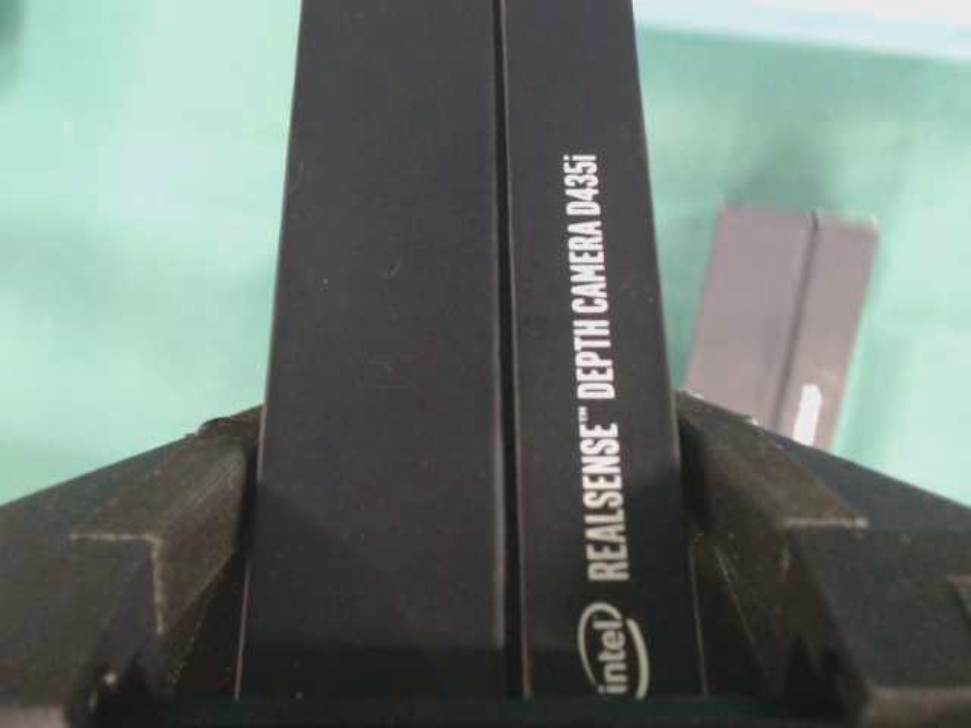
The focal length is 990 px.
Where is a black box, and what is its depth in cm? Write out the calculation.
Pixel: (578, 413)
Edges: (515, 351), (664, 345)
Apparent size = √((664 − 515)² + (351 − 345)²) = 149 px
Real size ≈ 2.0 cm
Distance from the camera = focal length × real size / apparent size = 990 × 2.0 / 149 = 13.3 cm
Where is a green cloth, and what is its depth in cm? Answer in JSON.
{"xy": [146, 109], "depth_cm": 46.1}
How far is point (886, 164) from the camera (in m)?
0.406
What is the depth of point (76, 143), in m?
0.471
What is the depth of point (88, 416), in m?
0.490
